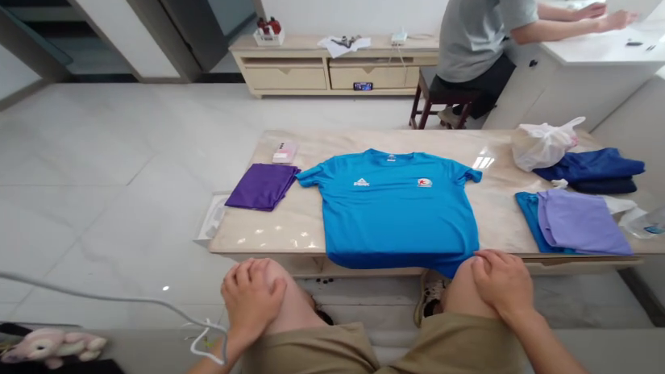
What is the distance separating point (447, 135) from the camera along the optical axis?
109.0 cm

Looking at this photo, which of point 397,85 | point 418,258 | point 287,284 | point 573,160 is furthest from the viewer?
point 397,85

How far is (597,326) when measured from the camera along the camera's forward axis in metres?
0.72

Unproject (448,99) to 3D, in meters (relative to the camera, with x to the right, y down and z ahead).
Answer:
(0.678, -0.667, 1.500)

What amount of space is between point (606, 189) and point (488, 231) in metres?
0.46

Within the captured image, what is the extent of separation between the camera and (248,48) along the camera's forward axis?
2011 mm

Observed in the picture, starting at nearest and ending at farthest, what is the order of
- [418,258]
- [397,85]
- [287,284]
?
[287,284] < [418,258] < [397,85]

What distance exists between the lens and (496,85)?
4.094 feet

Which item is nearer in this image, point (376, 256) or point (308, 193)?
point (376, 256)

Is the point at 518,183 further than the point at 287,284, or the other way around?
the point at 518,183

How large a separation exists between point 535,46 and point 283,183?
1.18 m

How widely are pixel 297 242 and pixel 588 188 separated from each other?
2.75 meters

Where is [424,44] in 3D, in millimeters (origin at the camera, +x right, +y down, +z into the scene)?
(671, -1341, 1943)

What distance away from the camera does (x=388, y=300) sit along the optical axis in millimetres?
914

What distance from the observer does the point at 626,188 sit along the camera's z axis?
691 millimetres

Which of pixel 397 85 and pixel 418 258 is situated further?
pixel 397 85

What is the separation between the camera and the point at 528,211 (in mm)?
659

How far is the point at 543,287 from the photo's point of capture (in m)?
0.86

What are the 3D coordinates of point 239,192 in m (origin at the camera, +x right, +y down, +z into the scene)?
(-0.287, 0.029, 0.836)

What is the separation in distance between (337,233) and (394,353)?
400 millimetres

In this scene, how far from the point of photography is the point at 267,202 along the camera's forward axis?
2.602 feet

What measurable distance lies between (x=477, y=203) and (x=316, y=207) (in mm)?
507

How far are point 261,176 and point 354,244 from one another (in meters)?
0.44
